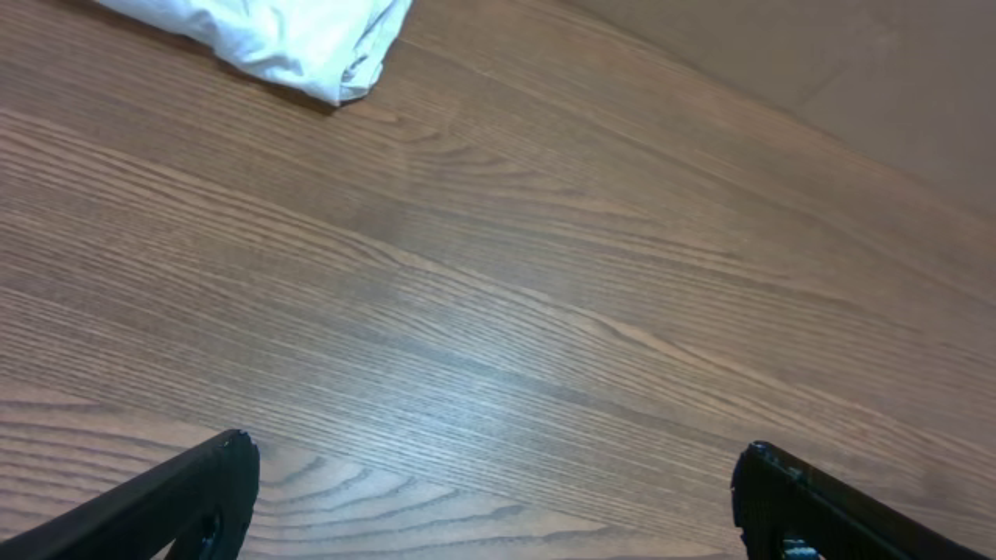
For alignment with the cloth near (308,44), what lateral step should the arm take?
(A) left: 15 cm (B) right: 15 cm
A
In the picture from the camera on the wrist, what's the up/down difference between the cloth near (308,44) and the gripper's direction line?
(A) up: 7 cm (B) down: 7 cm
A
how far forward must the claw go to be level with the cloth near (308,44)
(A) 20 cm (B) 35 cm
B
